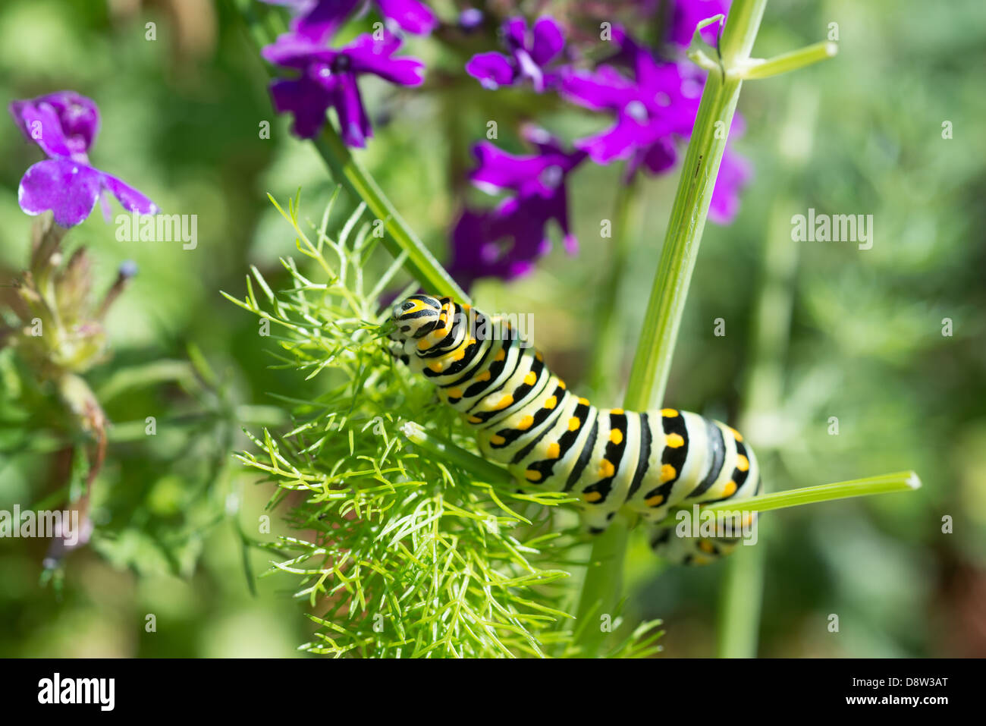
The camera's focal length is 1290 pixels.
Query: How do the thick green stem @ (819, 493) and the caterpillar body segment compare in size? Which is bigger? Answer in a sentence.
Result: The caterpillar body segment is bigger.
Query: I'd like to know the width of the caterpillar body segment. No need to be exact. Tell me briefly.
Result: Probably around 1 centimetre.
Query: For this image, determine the depth of the thick green stem @ (819, 493). No need to be exact. Answer in a sentence.
Result: The camera is 11 centimetres from the thick green stem @ (819, 493).
